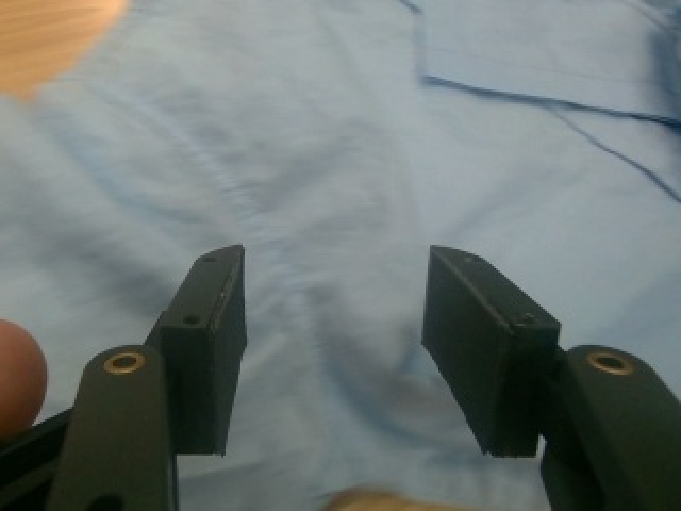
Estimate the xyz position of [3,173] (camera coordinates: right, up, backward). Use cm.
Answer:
(-11.6, 2.8, -14.7)

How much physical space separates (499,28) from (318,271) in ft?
0.51

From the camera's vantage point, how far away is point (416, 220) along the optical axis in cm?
16.6

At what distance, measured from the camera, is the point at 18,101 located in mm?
163

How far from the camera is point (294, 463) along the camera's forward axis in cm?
12.2

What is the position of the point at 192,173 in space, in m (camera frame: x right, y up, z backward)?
(-0.053, 0.029, -0.161)

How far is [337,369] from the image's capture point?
0.14 m

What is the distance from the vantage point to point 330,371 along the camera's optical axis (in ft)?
0.45

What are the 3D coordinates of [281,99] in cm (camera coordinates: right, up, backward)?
(-2.4, 6.4, -18.7)

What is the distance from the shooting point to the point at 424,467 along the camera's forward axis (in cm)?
12.8

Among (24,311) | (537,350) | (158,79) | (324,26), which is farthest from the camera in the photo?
(324,26)

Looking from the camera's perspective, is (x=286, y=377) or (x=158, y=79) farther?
(x=158, y=79)

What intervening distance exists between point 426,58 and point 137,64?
0.405 ft

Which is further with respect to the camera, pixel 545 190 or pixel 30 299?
pixel 545 190

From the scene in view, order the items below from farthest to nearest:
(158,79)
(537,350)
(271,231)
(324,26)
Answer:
(324,26)
(158,79)
(271,231)
(537,350)

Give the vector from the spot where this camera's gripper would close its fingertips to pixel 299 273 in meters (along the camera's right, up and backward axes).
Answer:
(-0.012, 0.002, -0.036)

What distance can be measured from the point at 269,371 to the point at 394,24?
0.570 feet

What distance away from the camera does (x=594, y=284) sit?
167mm

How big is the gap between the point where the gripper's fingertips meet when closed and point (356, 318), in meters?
0.03

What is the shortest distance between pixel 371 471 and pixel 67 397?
0.08 metres

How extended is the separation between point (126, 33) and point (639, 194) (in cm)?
22.1

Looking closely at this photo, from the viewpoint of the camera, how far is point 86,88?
0.17 metres

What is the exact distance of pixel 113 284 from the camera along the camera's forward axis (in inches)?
5.35

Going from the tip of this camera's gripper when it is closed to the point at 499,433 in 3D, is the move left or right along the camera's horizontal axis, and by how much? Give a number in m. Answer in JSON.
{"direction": "right", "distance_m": 0.027}

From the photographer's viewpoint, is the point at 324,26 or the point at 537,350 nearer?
the point at 537,350

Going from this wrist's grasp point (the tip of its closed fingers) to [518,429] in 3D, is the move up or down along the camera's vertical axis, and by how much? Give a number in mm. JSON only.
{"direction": "down", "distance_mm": 20}

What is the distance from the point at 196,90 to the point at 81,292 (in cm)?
9.4
